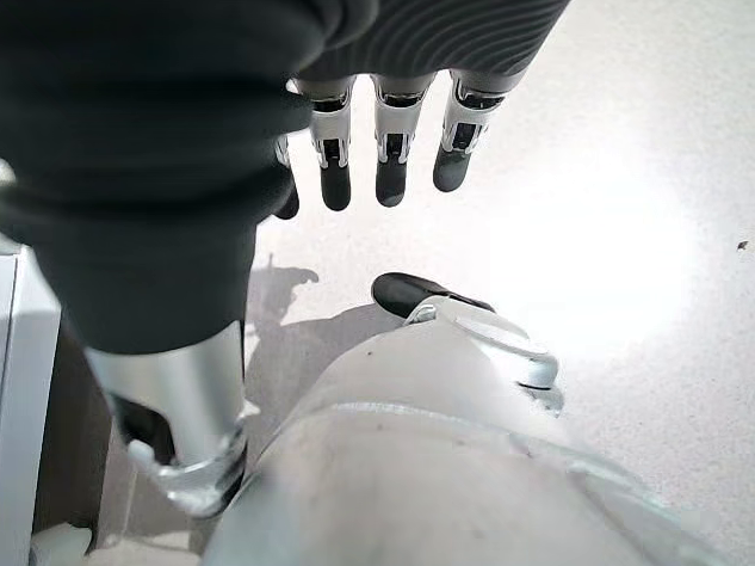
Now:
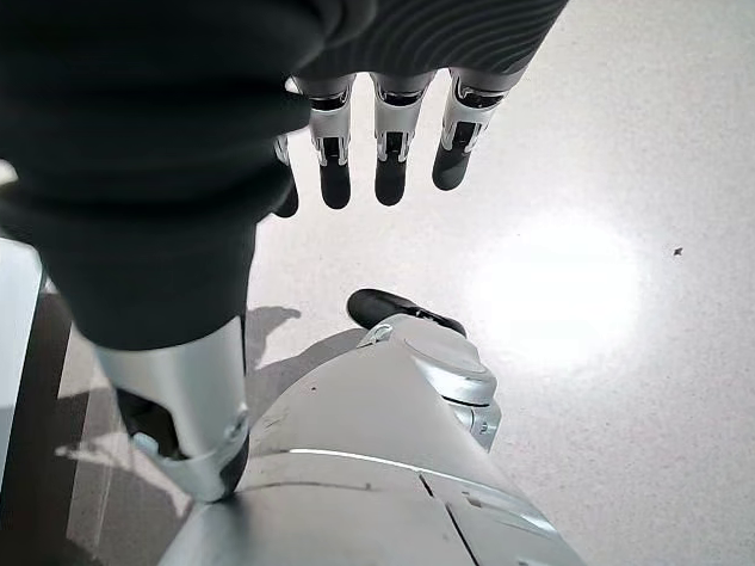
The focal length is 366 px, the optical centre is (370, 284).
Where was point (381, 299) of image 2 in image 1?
[407, 283]
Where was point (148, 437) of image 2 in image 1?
on the gripper
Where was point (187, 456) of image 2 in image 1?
on the gripper
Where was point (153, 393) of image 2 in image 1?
on the gripper
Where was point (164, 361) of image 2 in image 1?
on the gripper
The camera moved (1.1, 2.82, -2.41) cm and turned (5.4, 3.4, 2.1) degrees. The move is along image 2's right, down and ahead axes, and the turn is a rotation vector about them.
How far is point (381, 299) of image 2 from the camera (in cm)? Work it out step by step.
Same point in image 1: (407, 283)
Lens distortion: small
Corrected for the turn = (407, 283) rotated by (-5.4, -3.4, -2.1) degrees = (386, 317)
Shift in y = 317 - 299 = 18 px
Pixels from centre = 317 - 284 = 33 px
Depth = (focal length * move down - pixels from centre * move ahead) / shift = (366 * 2.82 - 33 * (-2.41)) / 18 = (1032.12 - (-79.53)) / 18 = 1111.65 / 18 = 61.8 cm
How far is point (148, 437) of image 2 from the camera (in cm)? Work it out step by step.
Same point in image 1: it moves with the camera, so can't triangulate
Depth by eye ~ 7.1 cm
